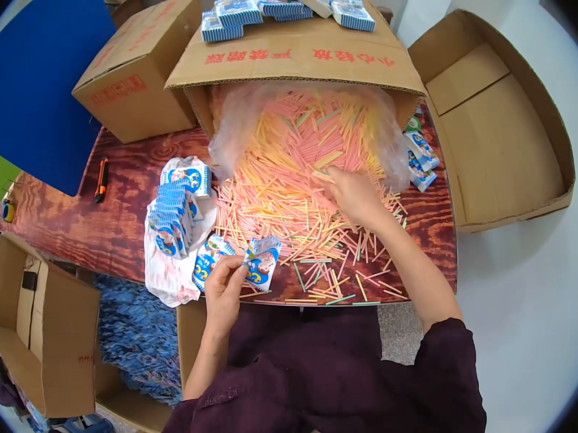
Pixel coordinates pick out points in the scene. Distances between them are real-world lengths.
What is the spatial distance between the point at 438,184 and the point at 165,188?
2.107ft

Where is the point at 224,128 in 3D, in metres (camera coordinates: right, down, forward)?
(-0.113, -0.156, 0.365)

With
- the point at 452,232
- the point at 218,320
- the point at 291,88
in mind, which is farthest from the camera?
the point at 452,232

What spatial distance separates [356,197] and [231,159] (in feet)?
0.819

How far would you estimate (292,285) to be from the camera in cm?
43.0

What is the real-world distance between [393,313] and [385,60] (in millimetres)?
1100

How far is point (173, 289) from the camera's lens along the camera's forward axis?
1.362 ft

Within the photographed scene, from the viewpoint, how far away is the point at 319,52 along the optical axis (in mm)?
262

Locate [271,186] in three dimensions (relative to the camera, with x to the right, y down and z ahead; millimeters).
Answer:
(-34, -58, 436)

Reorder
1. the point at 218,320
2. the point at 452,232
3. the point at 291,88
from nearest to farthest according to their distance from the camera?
the point at 218,320 < the point at 291,88 < the point at 452,232

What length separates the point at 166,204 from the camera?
0.388m

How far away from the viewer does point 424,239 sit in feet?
1.462

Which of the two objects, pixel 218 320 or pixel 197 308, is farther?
pixel 197 308

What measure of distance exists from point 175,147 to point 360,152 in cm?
45.5

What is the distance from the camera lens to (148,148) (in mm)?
517

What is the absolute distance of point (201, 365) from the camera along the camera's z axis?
303mm

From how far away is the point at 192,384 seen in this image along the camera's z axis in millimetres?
292

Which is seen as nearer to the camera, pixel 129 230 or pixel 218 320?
pixel 218 320

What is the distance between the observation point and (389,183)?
46.2 centimetres

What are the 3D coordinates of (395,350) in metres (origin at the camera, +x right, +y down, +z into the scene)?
(0.562, 0.700, 0.919)

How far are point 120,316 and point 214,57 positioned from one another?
0.794m

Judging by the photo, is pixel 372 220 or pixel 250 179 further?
pixel 250 179

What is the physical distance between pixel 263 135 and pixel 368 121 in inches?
8.71
